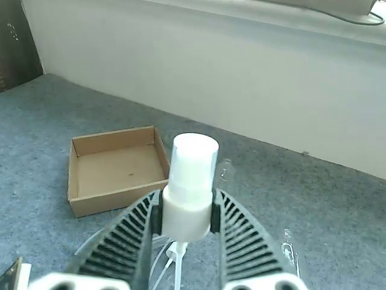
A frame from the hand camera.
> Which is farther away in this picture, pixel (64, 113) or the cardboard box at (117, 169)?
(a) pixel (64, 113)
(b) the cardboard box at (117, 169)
a
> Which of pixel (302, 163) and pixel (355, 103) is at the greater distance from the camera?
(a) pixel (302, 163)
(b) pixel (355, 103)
a
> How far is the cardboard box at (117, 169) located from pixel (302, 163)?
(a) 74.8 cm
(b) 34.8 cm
b
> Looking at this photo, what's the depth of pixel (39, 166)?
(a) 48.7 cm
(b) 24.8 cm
a
